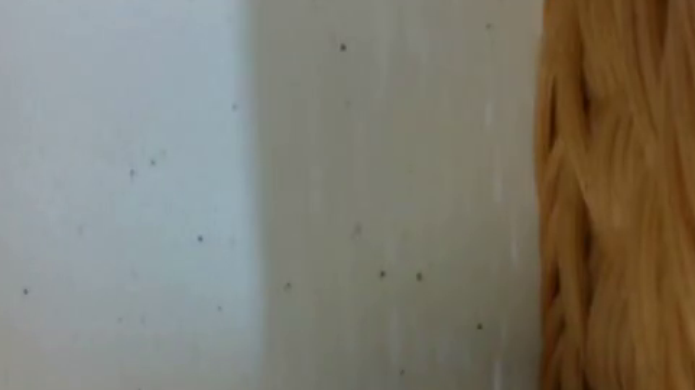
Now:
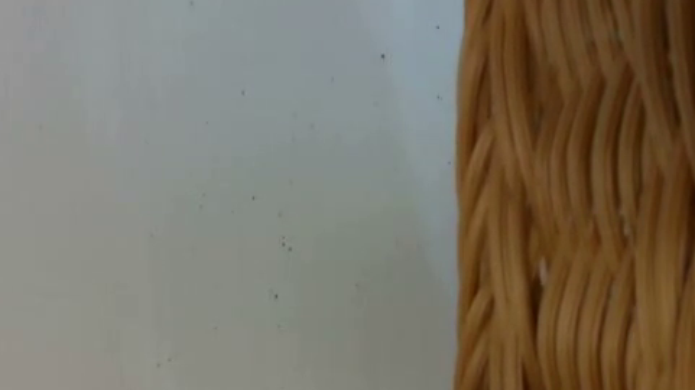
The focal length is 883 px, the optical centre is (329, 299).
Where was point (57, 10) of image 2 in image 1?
out of view
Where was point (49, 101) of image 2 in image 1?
out of view
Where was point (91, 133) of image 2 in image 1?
out of view
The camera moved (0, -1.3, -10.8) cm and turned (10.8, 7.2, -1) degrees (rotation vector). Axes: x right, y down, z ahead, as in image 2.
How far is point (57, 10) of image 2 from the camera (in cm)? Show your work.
Same point in image 1: out of view, so can't triangulate
Estimated depth ≈ 23.1 cm
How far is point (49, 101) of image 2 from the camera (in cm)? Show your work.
Same point in image 1: out of view, so can't triangulate
Estimated depth ≈ 22.8 cm
